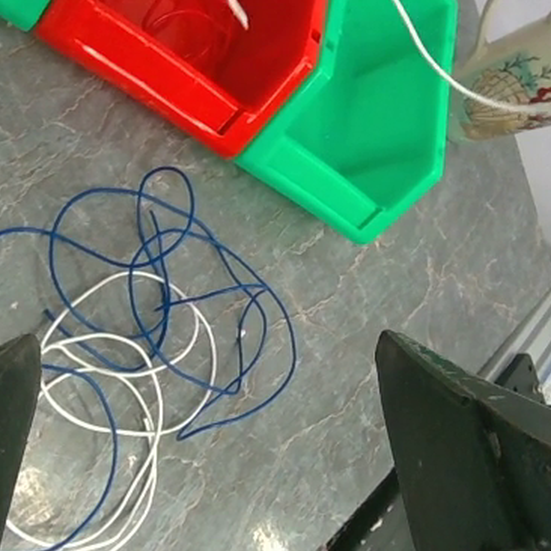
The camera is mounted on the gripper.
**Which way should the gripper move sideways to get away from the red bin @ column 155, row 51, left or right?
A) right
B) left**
A)

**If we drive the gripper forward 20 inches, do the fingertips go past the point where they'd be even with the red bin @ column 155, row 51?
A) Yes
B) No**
A)

